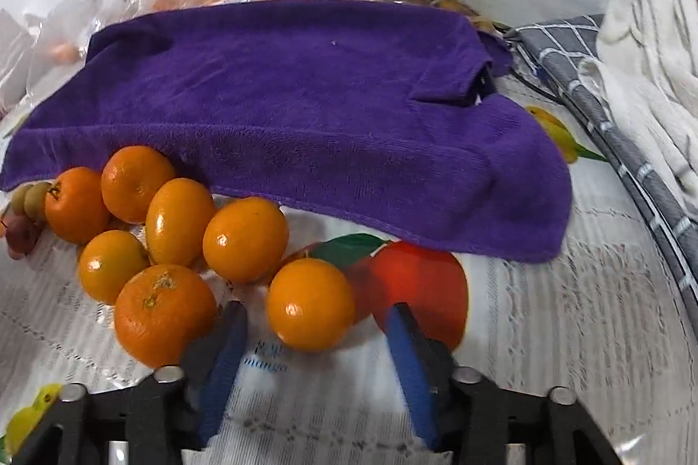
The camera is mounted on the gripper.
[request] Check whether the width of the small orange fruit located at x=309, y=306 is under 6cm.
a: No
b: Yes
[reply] b
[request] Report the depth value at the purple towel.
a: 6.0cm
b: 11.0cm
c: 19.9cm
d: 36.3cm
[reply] c
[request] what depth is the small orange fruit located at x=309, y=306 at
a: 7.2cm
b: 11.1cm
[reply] b
